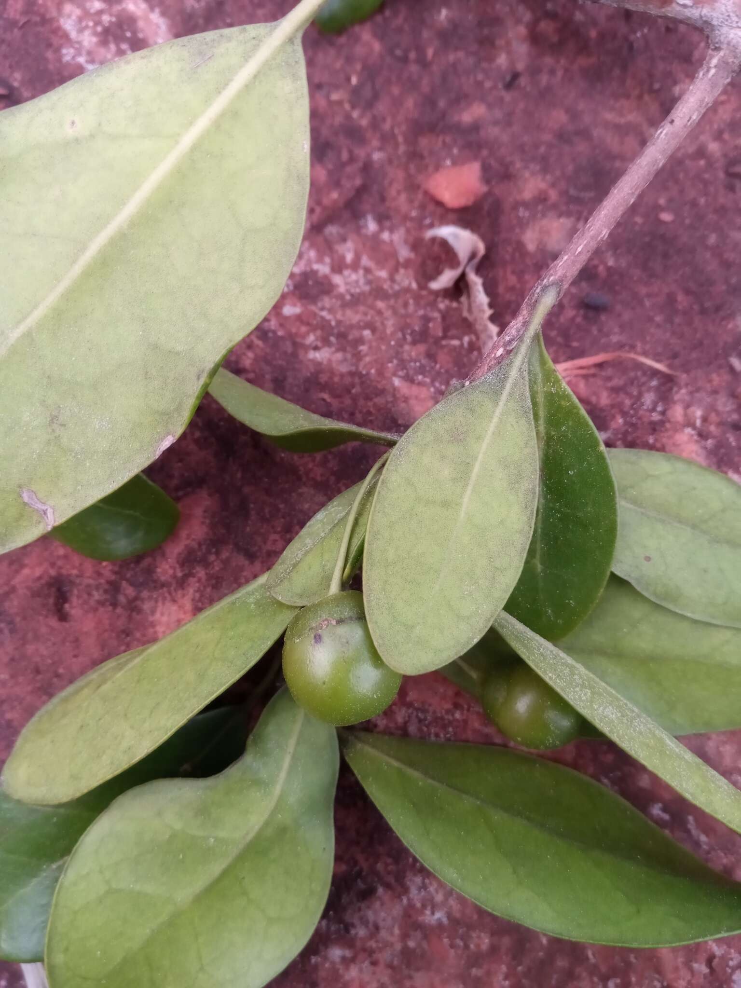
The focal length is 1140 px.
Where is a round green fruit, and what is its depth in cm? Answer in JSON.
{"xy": [337, 662], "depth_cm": 10.8}
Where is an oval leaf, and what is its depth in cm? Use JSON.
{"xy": [455, 517], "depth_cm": 11.2}
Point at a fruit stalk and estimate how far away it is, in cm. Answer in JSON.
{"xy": [350, 525], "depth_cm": 11.8}
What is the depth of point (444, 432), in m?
0.117
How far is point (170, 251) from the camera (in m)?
0.113
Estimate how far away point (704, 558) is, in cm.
13.2
